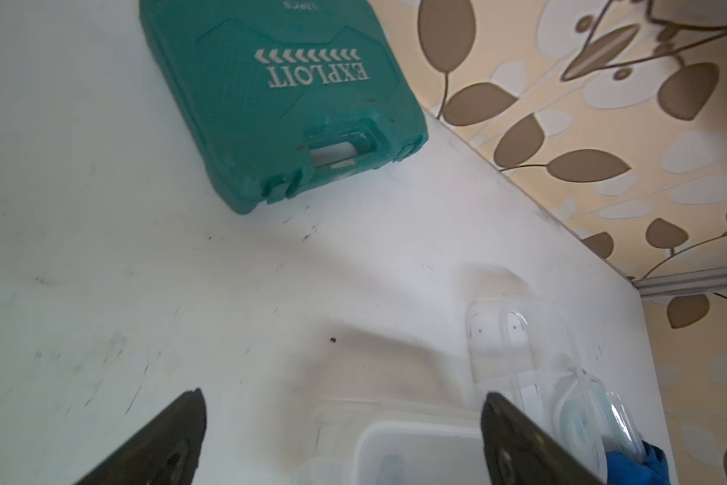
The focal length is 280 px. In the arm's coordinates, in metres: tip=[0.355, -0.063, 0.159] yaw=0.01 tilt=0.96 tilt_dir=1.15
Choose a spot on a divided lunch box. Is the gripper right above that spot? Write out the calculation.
Divided lunch box: at (501, 345)
Going straight down, the gripper lands at: (242, 383)
Offset right in the picture ≈ 0.321 m
Offset up in the picture ≈ 0.034 m
Picture right, in the arm's axes = (cos(yaw), sin(yaw)) = (cos(0.01), sin(0.01)) = (1.000, 0.010)
Picture up, in the arm's axes = (-sin(yaw), cos(yaw)) = (-0.010, 1.000)
Move = offset right · picture right + offset up · picture up = 0.321 · (1.000, 0.010) + 0.034 · (-0.010, 1.000) = (0.321, 0.037) m
New position = tip + move = (0.355, -0.063) + (0.321, 0.037) = (0.676, -0.026) m
Distance to move = √(0.321² + 0.037²) = 0.323 m
Lined up (within 0.02 m)? 0.323 ≥ 0.02, so no
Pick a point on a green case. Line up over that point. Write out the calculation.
Green case: at (280, 94)
Going straight down, the gripper lands at: (242, 383)
Offset right in the picture ≈ -0.008 m (measured parallel to the ground, though from here the point appears right of the landing spot)
Offset up in the picture ≈ 0.211 m
Picture right, in the arm's axes = (cos(yaw), sin(yaw)) = (cos(0.01), sin(0.01)) = (1.000, 0.010)
Picture up, in the arm's axes = (-sin(yaw), cos(yaw)) = (-0.010, 1.000)
Move = offset right · picture right + offset up · picture up = -0.008 · (1.000, 0.010) + 0.211 · (-0.010, 1.000) = (-0.010, 0.211) m
New position = tip + move = (0.355, -0.063) + (-0.010, 0.211) = (0.345, 0.148) m
Distance to move = √((-0.010)² + 0.211²) = 0.211 m
Already lined up (within 0.02 m)? 0.211 ≥ 0.02, so no
